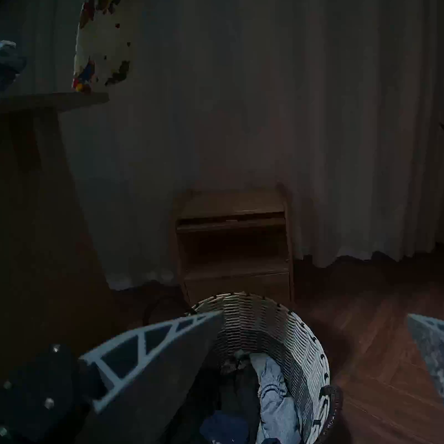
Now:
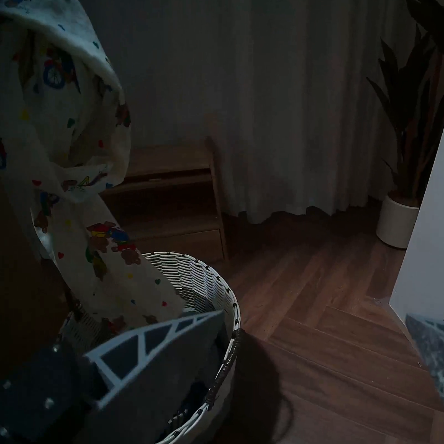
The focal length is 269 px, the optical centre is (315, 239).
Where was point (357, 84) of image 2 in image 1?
[427, 129]
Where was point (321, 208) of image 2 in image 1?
[386, 254]
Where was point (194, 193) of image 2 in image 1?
[263, 235]
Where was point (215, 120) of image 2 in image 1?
[288, 166]
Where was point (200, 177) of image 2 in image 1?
[274, 220]
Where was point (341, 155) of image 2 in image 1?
[410, 200]
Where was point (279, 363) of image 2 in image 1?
[351, 422]
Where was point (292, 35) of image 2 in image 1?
[363, 85]
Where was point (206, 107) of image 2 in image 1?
[280, 154]
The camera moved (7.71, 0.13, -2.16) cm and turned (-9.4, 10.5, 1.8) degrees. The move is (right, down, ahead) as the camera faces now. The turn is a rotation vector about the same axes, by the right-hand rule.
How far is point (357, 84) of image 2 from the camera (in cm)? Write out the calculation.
Same point in image 1: (427, 129)
Lens distortion: too large to triangulate
Estimated depth: about 110.2 cm
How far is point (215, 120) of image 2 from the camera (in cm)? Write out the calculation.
Same point in image 1: (288, 166)
Lens distortion: too large to triangulate
Estimated depth: about 105.4 cm
